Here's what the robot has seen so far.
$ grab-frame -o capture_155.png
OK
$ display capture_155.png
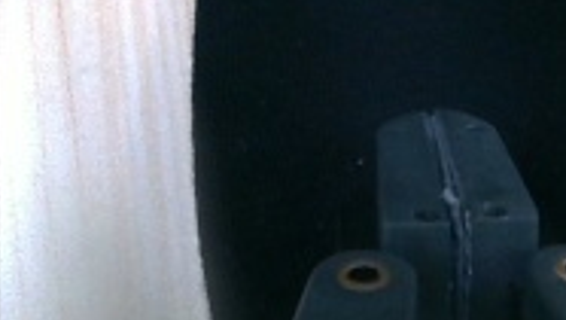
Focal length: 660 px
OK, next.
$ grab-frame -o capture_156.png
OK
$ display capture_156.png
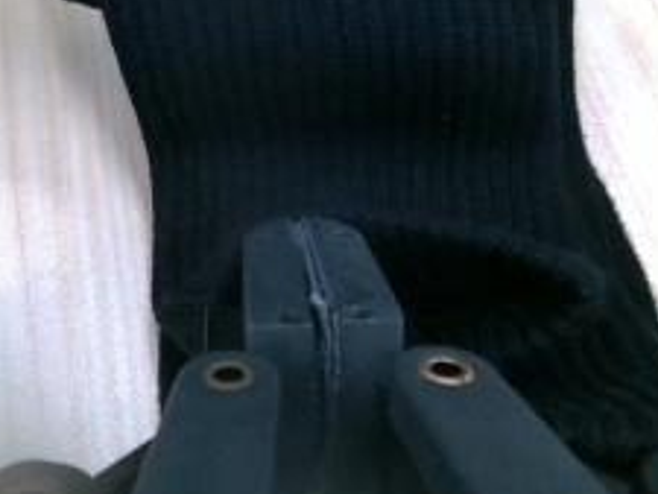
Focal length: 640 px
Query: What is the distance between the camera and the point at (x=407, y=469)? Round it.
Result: 3 in
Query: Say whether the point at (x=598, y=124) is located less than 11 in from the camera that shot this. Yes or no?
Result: yes
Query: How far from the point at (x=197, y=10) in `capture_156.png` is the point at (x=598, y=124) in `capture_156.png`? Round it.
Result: 4 in
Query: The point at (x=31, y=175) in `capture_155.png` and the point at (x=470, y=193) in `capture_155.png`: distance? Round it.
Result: 4 in
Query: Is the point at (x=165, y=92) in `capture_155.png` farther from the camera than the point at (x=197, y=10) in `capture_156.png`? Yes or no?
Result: yes
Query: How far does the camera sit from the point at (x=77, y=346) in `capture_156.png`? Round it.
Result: 5 in
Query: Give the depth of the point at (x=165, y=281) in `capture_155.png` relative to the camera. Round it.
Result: 5 in
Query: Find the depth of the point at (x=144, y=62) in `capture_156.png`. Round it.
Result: 4 in
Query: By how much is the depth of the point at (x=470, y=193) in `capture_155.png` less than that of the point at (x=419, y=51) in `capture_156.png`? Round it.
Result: 1 in
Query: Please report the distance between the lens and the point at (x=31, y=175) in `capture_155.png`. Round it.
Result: 5 in
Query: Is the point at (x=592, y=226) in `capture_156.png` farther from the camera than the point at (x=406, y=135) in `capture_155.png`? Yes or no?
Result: yes
